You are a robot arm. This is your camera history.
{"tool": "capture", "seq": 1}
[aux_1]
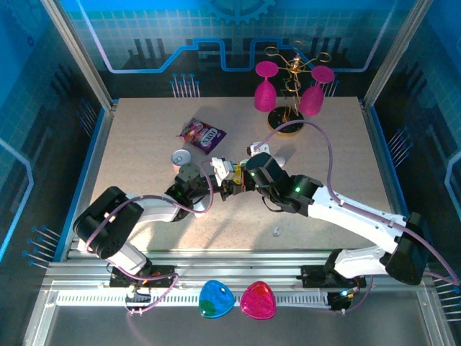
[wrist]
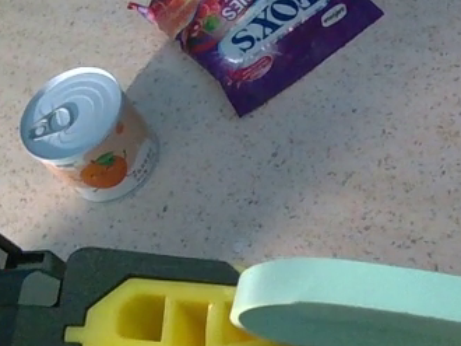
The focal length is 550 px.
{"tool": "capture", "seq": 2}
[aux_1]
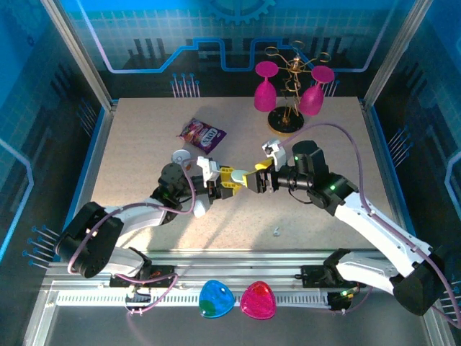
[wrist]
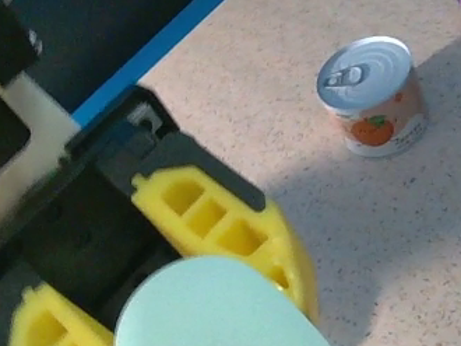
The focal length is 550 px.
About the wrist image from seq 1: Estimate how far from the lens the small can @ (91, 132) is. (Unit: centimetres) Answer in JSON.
{"value_cm": 35.2}
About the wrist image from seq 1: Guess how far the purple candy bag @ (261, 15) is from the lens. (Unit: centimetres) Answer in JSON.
{"value_cm": 39.8}
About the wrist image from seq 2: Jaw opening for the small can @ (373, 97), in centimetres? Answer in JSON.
{"value_cm": 6.9}
